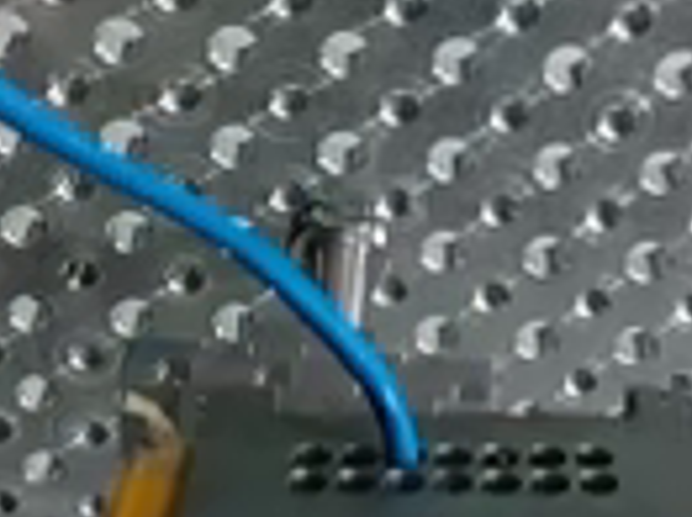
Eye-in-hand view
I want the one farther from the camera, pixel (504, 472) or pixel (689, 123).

pixel (689, 123)

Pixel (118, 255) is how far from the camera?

30.2 cm

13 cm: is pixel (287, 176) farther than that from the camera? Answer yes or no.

yes

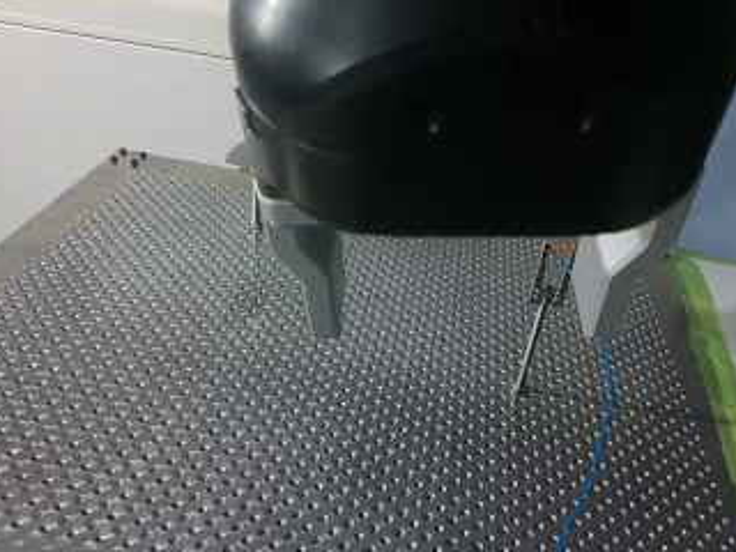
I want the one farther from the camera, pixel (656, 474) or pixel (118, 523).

pixel (656, 474)

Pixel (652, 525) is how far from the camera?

55.9 cm

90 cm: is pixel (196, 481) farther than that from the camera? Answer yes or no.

no

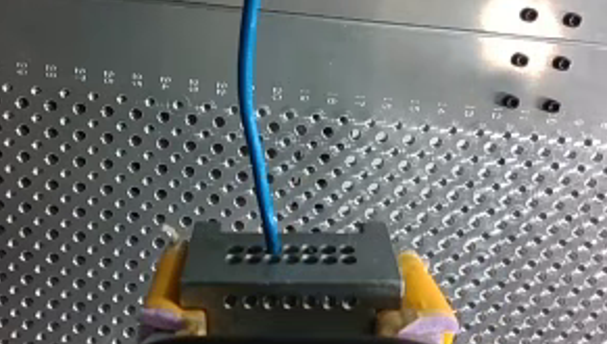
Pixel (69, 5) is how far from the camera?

42.6 cm

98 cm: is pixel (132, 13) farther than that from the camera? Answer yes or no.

no

